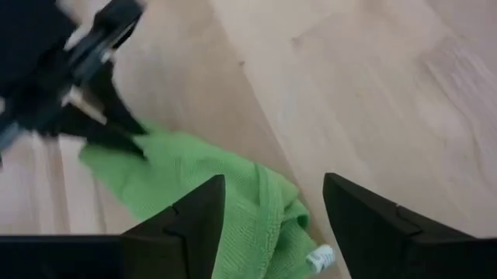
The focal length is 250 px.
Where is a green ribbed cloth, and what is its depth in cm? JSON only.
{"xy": [266, 244], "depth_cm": 16.4}
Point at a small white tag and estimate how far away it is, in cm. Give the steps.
Location: (320, 258)
Endpoints: (316, 250), (327, 266)
Size in pixels = sqrt((327 - 316)**2 + (266 - 250)**2) = 19 px
Physical size ~ 1.2 cm
Depth = focal length * physical size / size in pixels = 250 * 1.2 / 19 = 15.8 cm
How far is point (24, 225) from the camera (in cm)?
29.0
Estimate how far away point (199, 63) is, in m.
0.245
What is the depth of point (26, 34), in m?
0.137
